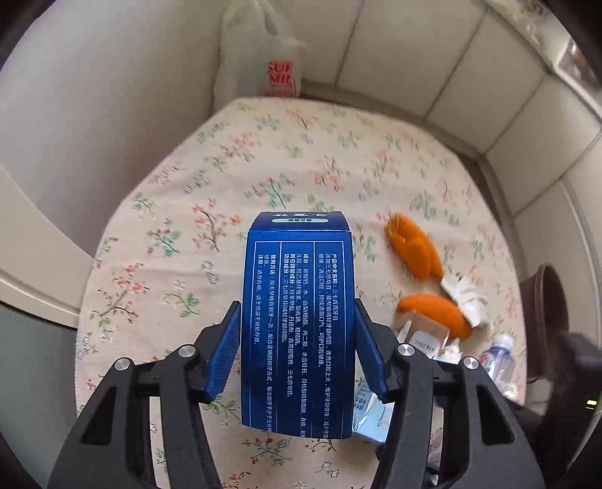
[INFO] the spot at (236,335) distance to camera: 4.1 inches
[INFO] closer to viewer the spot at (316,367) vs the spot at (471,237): the spot at (316,367)
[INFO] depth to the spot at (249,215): 9.1 inches
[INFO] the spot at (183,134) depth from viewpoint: 20.3 inches
